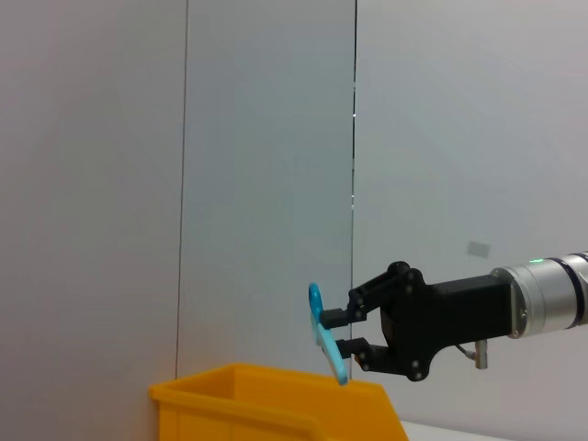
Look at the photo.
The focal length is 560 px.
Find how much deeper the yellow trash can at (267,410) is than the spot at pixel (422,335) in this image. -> 0.08 m.
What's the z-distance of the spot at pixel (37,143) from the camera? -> 0.44 m.
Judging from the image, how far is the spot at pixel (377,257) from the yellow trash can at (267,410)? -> 0.46 m.
